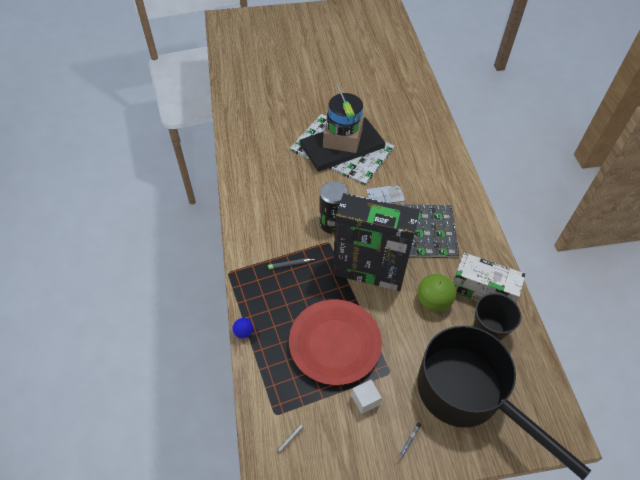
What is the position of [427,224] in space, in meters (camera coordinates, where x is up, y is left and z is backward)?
(0.037, -0.257, -1.342)

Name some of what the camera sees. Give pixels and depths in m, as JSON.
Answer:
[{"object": "can", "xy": [339, 110], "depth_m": 1.362}, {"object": "card", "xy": [386, 194], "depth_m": 1.407}]

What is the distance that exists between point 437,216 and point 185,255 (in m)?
1.212

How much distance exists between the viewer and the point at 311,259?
1284 mm

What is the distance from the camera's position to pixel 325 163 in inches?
56.18

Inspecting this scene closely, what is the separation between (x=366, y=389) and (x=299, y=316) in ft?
0.700

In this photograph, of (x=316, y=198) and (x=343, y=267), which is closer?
(x=343, y=267)

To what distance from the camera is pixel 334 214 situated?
1269 millimetres

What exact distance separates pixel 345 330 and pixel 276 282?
0.632 feet

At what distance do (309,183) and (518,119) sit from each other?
1.683 m

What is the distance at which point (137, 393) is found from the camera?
1.911 m

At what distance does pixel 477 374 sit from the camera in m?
1.130

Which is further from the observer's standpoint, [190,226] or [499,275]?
[190,226]

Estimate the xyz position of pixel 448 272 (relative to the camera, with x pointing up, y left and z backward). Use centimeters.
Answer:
(-7.4, -29.1, -127.5)

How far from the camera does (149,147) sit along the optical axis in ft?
8.493

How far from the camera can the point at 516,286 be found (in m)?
1.171

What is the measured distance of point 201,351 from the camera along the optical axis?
200.2 cm
